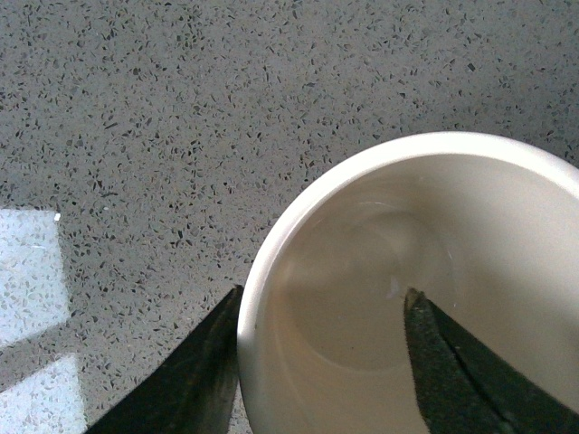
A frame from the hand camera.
[request] Distance of point [530, 118] from camera < 0.1 metres?
[reply] No
[request] For the log: distance between point [232, 276] and point [530, 118]?
[reply] Around 0.157 metres
[request] Depth estimate for point [232, 276], please.
[reply] Around 0.165 metres
